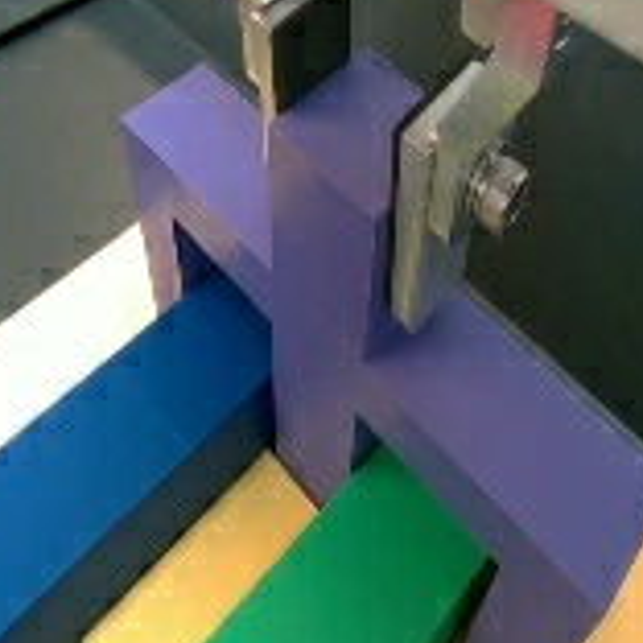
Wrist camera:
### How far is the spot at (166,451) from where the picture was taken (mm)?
about 178 millimetres

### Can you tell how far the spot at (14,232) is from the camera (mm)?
about 337 millimetres

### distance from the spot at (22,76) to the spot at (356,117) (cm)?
about 34.7 centimetres

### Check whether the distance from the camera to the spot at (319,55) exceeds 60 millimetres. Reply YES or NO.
YES

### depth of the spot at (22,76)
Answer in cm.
about 40.9 centimetres

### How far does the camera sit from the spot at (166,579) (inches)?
about 7.3 inches

